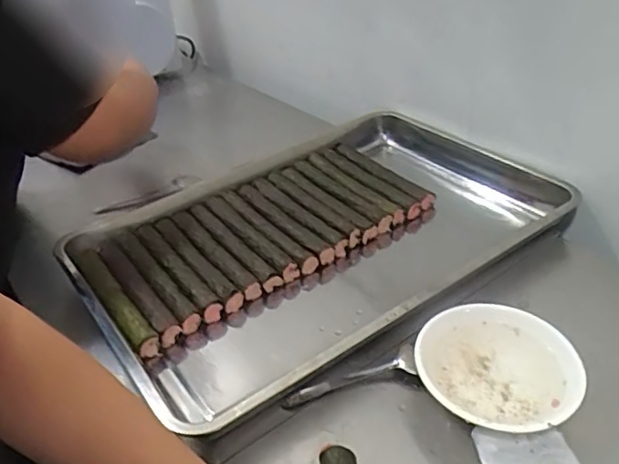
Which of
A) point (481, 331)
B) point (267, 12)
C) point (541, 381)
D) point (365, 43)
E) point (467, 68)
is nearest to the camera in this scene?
point (541, 381)

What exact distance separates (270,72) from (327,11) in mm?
253

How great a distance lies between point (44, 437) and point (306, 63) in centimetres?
101.4

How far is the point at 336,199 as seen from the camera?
0.79m

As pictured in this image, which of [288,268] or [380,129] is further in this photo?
[380,129]

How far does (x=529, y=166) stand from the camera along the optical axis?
76.9 cm

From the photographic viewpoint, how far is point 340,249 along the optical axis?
28.07 inches

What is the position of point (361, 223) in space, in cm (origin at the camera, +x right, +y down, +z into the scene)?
(6.7, -1.1, 73.2)

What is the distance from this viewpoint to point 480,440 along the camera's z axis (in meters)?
0.49

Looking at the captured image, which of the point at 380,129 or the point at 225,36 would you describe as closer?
the point at 380,129

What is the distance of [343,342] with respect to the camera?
20.89 inches

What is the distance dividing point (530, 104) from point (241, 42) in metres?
0.79

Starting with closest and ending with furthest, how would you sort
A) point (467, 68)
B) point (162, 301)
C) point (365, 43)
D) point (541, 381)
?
point (541, 381), point (162, 301), point (467, 68), point (365, 43)

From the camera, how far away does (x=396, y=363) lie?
0.55m

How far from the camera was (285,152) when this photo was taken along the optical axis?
0.92 meters

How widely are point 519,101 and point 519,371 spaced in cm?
46.1

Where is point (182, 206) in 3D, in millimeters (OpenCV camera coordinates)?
(-181, -36, 800)

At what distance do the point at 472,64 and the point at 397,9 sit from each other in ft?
0.57

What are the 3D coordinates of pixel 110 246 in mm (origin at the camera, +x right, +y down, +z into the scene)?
(-261, 19, 739)

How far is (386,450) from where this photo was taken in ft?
1.62

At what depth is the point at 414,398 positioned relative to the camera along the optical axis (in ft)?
1.76

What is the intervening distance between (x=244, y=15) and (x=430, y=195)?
785 mm

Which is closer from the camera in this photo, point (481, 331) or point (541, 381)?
point (541, 381)
